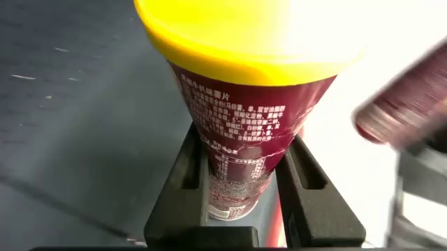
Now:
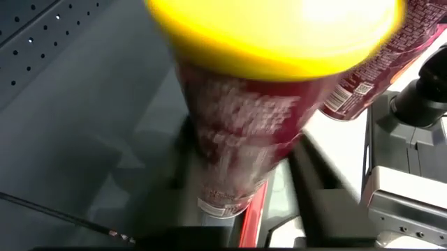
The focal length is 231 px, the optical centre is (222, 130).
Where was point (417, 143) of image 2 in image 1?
out of view
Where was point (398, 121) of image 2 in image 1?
[430, 150]
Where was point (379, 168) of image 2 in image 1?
[407, 198]
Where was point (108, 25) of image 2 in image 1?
[147, 41]
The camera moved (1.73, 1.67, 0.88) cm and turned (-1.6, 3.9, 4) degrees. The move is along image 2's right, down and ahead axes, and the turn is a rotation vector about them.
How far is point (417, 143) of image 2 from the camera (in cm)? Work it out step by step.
Same point in image 1: out of view, so can't triangulate
Depth ~ 46.5 cm
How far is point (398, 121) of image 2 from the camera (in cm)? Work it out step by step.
Same point in image 1: (430, 150)
Lens distortion: small
Corrected for the turn = (430, 150) rotated by (1.6, -3.9, -4) degrees = (404, 129)
Disparity in y = 129 - 121 = 8 px, too small to triangulate
Depth ~ 48.2 cm
